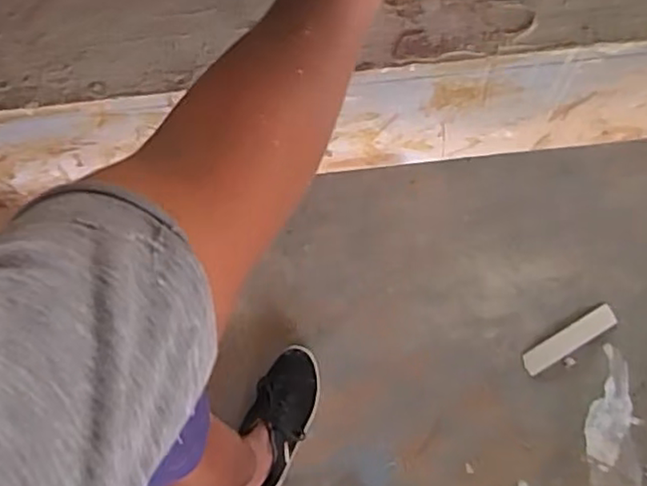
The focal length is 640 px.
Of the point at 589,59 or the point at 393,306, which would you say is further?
the point at 393,306

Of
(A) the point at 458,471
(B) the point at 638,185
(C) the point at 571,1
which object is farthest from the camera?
(B) the point at 638,185

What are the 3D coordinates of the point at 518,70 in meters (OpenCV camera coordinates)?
(0.155, -0.136, 0.496)

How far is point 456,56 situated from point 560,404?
35.56 inches

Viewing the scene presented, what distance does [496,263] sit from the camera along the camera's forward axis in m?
1.257

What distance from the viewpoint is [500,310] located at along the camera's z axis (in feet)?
4.066

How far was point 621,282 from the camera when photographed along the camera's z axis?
1238mm

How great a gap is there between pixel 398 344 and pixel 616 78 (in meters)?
0.794

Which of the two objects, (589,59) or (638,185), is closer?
(589,59)

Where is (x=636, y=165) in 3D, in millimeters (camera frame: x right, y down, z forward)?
(649, -160, 1287)

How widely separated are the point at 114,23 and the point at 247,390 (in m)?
0.807

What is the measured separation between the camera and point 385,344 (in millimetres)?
1233

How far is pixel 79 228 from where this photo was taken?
223 mm

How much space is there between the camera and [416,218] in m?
1.292

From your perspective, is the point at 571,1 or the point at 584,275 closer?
the point at 571,1

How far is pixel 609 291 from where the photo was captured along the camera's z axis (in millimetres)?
1234

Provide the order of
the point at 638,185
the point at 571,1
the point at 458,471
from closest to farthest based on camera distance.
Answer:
the point at 571,1
the point at 458,471
the point at 638,185

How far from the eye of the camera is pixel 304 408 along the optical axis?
1.165m

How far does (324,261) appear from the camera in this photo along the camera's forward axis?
129.3 cm

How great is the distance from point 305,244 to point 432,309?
0.285 meters

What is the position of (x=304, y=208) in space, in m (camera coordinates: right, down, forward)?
(-0.037, -0.070, 1.305)

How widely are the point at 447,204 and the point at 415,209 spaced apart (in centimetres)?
6.4

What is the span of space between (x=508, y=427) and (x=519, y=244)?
1.151 feet
